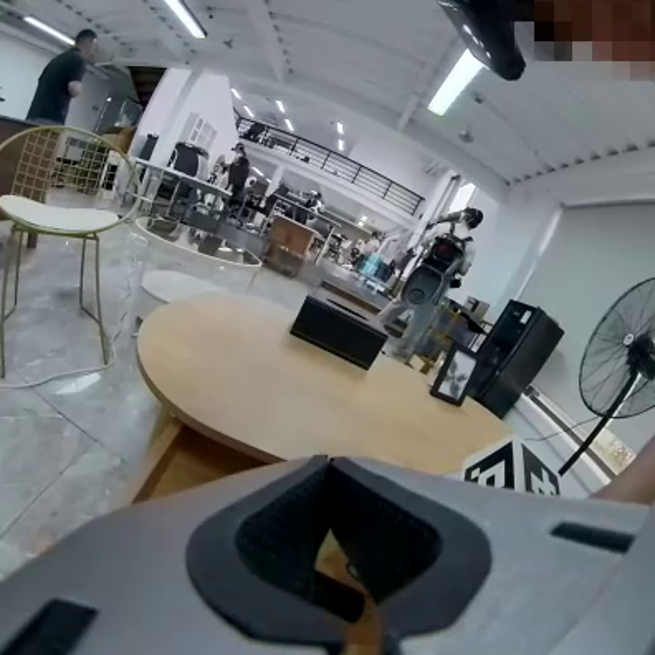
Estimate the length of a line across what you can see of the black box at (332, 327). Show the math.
True span ≈ 20.9 cm
Edges: (298, 311), (381, 351)
Span in the image = √((381 − 298)² + (351 − 311)²) = 92 px
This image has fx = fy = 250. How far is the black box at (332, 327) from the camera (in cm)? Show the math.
Depth = focal length × true span / span in the image = 250 × 20.9 / 92 = 56.8 cm
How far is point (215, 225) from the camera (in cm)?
362.6
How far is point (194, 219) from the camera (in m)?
3.591
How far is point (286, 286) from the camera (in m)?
3.039
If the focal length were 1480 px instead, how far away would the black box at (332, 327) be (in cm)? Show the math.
Depth = focal length × true span / span in the image = 1480 × 20.9 / 92 = 336.2 cm
